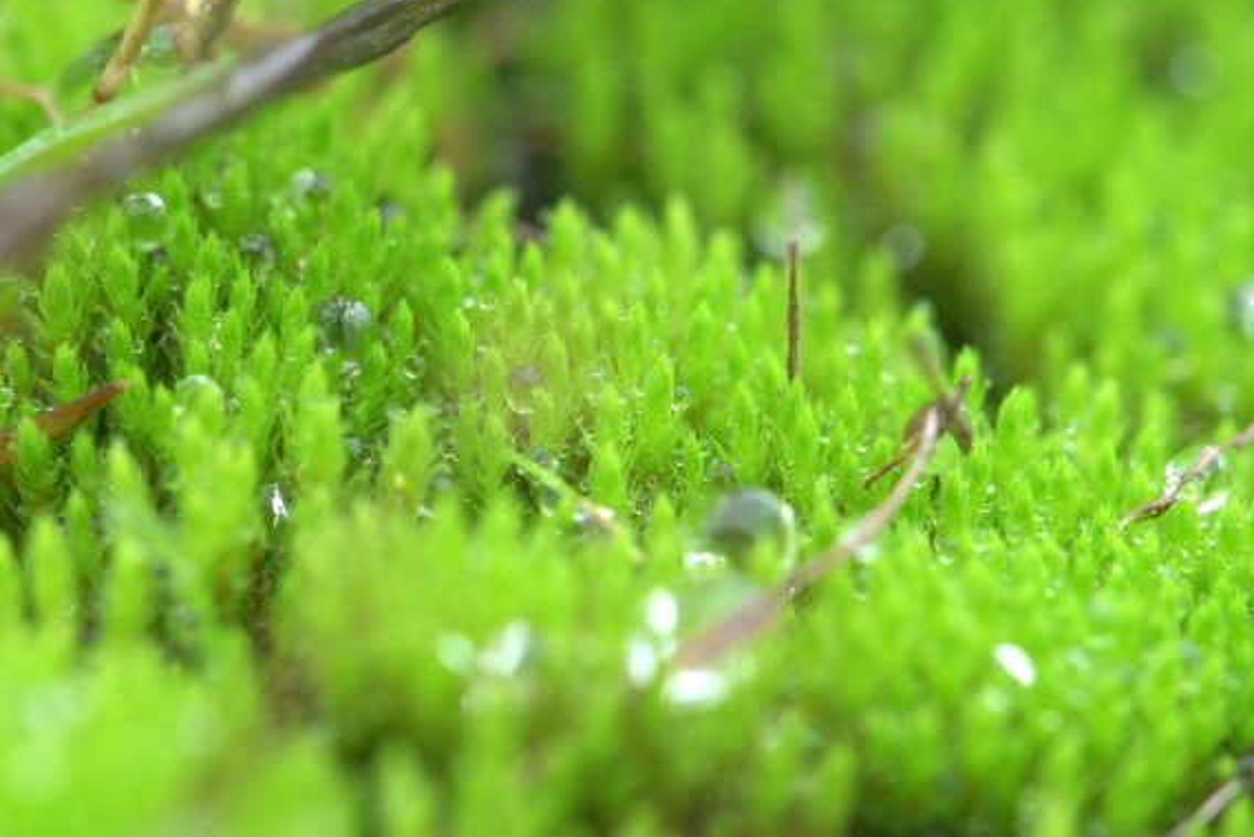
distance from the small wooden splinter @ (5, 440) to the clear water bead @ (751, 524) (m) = 0.03
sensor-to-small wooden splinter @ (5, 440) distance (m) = 0.10
